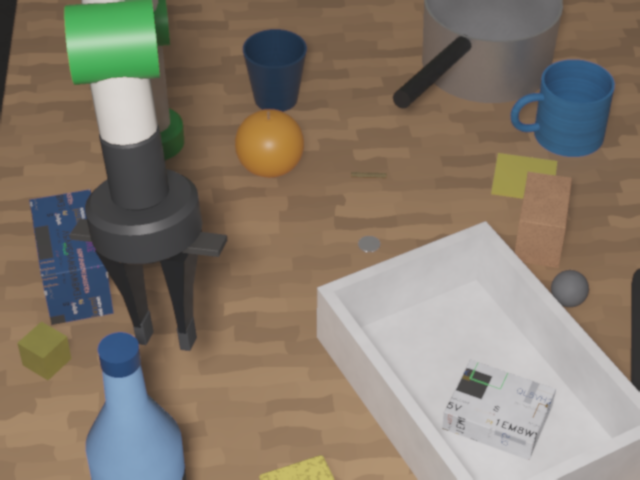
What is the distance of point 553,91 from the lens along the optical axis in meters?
1.612

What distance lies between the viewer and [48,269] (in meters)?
1.350

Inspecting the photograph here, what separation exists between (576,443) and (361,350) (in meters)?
0.226

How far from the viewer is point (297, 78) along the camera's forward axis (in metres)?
1.612

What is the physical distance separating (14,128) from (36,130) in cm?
2.7

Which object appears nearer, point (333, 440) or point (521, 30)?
point (333, 440)

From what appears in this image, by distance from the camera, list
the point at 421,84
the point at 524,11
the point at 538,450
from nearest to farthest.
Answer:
the point at 538,450 < the point at 421,84 < the point at 524,11

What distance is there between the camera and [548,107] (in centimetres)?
155.5

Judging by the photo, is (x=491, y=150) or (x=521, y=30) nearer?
(x=491, y=150)

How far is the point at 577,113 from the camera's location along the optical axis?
1.538 metres

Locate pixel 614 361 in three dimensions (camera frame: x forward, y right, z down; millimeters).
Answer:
(1363, 300, 124)

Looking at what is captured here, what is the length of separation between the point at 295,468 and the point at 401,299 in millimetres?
244

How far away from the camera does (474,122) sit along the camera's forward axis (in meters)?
1.629

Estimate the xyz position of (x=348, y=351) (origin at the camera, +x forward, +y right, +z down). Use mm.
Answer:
(1314, 28, 109)

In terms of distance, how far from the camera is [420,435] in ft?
3.989

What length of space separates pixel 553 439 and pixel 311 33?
0.698m

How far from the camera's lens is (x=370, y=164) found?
157.5 centimetres
